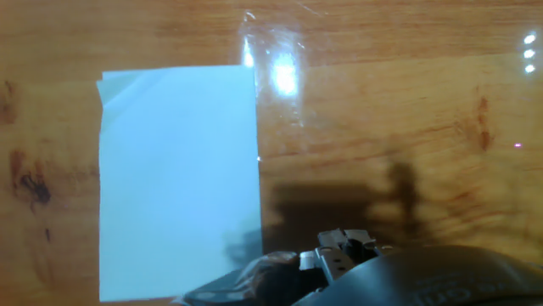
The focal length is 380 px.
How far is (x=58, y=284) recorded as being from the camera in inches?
15.25

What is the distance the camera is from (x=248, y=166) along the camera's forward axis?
37.8cm

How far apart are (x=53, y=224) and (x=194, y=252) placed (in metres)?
0.14

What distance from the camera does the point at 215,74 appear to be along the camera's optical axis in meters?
0.37

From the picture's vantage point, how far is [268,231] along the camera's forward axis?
383mm

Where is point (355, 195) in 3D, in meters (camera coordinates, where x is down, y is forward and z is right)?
(0.039, 0.382, 0.078)

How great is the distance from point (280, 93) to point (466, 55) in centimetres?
18.5

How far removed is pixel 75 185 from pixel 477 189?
0.40 metres

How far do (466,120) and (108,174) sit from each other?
355mm

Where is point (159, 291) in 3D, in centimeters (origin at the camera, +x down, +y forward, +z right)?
(13.5, 38.3, -11.7)

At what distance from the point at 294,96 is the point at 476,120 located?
7.09 inches

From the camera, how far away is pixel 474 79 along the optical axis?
37.7cm

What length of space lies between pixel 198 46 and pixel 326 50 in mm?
124

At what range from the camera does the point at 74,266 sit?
38.6cm

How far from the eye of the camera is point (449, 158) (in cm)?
38.1

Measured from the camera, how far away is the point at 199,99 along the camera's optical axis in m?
0.38

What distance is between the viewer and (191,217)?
0.38 metres

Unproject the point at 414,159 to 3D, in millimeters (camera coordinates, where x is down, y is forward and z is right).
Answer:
(4, 381, 136)
